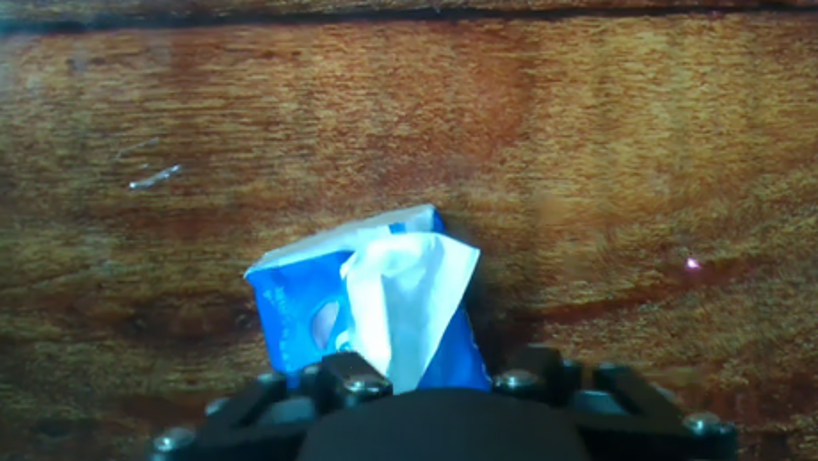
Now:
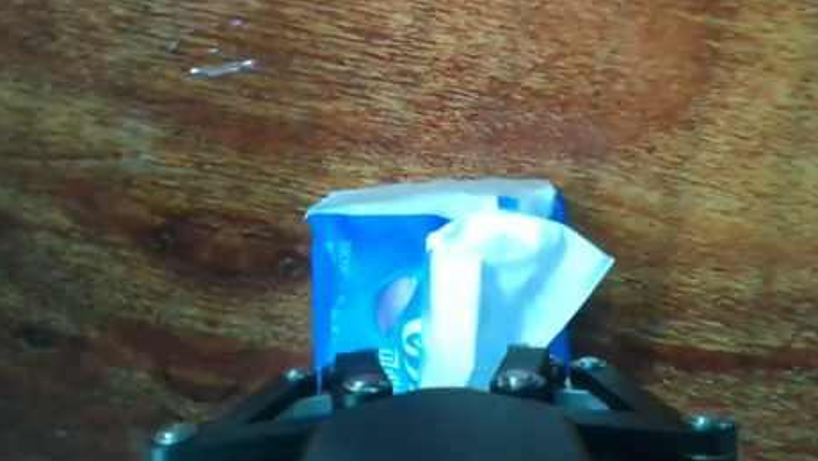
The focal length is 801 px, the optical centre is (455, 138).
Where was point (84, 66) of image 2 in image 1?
[43, 202]
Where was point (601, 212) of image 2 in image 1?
[477, 218]
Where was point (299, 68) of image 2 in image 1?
[217, 163]
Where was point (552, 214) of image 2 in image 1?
[433, 228]
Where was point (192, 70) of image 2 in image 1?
[131, 185]
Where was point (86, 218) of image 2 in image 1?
[72, 322]
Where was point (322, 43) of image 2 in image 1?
[231, 139]
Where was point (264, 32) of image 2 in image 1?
[182, 142]
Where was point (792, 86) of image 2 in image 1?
[593, 89]
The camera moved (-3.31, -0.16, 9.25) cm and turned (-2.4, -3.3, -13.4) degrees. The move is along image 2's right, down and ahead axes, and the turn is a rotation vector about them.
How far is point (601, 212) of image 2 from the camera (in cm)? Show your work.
In image 1: (477, 218)
Lens distortion: small
Corrected for the turn = (477, 218) rotated by (2.4, 3.3, 13.4) degrees = (507, 193)
Shift in x = 507 - 601 = -94 px
Pixels from centre = 507 - 455 = 52 px
Depth = (focal length × move right - pixels from centre × move ahead) / shift = (801 × (-3.31) - 52 × 9.25) / (-94) = (-2651.31 - 481) / (-94) = -3132.31 / (-94) = 33.3 cm
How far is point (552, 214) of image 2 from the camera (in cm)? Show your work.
In image 1: (433, 228)
Lens distortion: small
Corrected for the turn = (433, 228) rotated by (2.4, 3.3, 13.4) degrees = (462, 192)
Shift in x = 462 - 552 = -90 px
Pixels from centre = 462 - 455 = 7 px
Depth = (focal length × move right - pixels from centre × move ahead) / shift = (801 × (-3.31) - 7 × 9.25) / (-90) = (-2651.31 - 64.75) / (-90) = -2716.06 / (-90) = 30.2 cm
